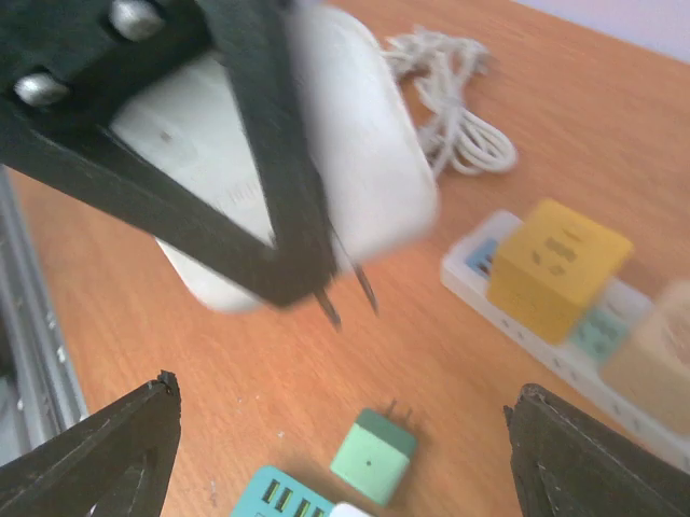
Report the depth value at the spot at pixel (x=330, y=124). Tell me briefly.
About 8.7 centimeters from the camera.

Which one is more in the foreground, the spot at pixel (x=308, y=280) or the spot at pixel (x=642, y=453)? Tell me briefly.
the spot at pixel (x=642, y=453)

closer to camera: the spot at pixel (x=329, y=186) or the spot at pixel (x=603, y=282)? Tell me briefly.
The spot at pixel (x=329, y=186) is closer to the camera.

